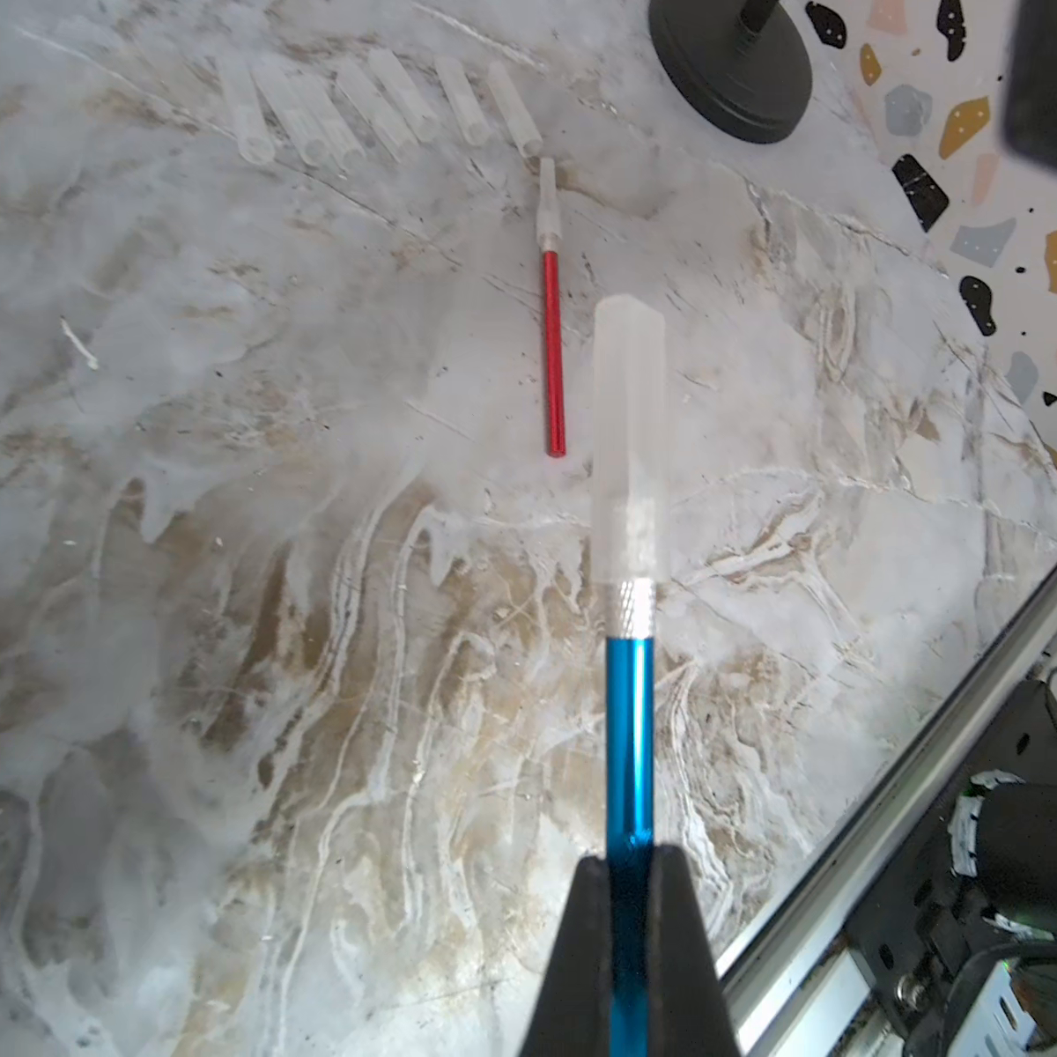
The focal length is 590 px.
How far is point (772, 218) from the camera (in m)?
0.36
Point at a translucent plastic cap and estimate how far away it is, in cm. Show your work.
Pixel: (630, 460)
Edge pixels: (628, 296), (628, 579)
Apparent size = 579 - 296 = 283 px
Real size ≈ 4.2 cm
Distance from the camera = focal length * real size / apparent size = 590 * 4.2 / 283 = 8.8 cm
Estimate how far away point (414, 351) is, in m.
0.25
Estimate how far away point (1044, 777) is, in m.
0.34
